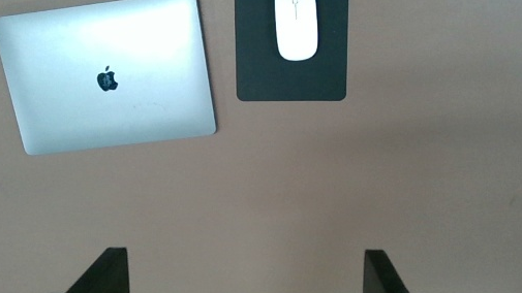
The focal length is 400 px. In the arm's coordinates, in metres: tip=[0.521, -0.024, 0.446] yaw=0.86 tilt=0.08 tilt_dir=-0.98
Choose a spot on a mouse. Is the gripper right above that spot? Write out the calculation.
Mouse: at (296, 19)
Where the gripper would land: (270, 111)
Offset right in the image: about 0.039 m
Offset up in the image: about 0.134 m
Image right, in the arm's axes = (cos(yaw), sin(yaw)) = (cos(0.86), sin(0.86)) = (0.652, 0.758)
Image up, in the arm's axes = (-sin(yaw), cos(yaw)) = (-0.758, 0.652)
Move = offset right * image right + offset up * image up = 0.039 * (0.652, 0.758) + 0.134 * (-0.758, 0.652) = (-0.076, 0.117) m
Target = tip + move = (0.521, -0.024) + (-0.076, 0.117) = (0.445, 0.093) m
Distance to move = sqrt((-0.076)^2 + 0.117^2) = 0.140 m
Lined up (within 0.02 m)? 0.140 >= 0.02, so no
